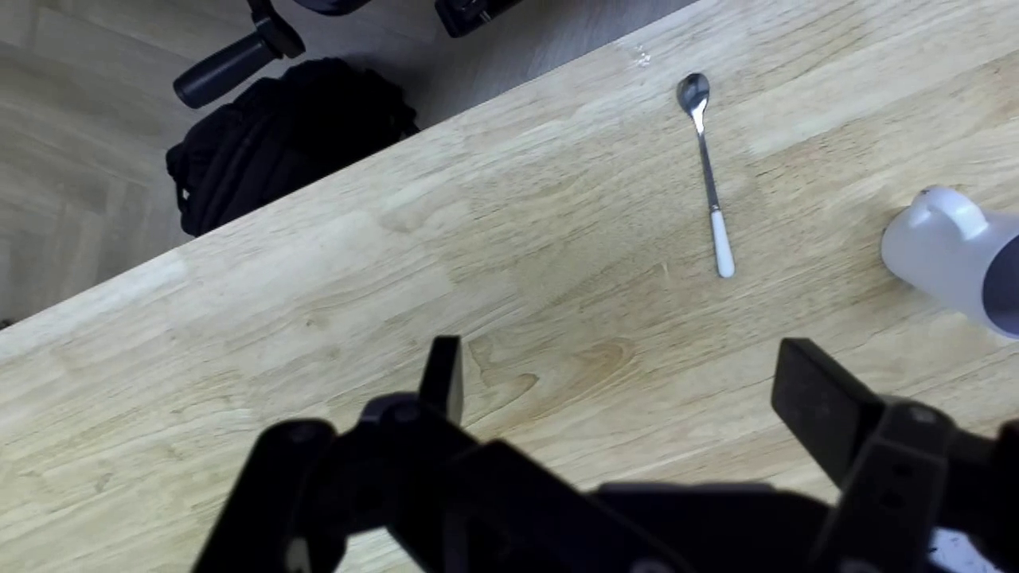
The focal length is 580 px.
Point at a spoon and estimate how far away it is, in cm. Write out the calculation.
Pixel: (691, 90)
Opposite edges: (690, 74), (719, 274)
Apparent size = sqrt((719 - 690)^2 + (274 - 74)^2) = 202 px
Real size ≈ 17.3 cm
Distance from the camera = focal length * real size / apparent size = 580 * 17.3 / 202 = 49.7 cm
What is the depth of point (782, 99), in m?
0.482
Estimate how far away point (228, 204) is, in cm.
76.3
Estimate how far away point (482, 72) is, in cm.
113.0
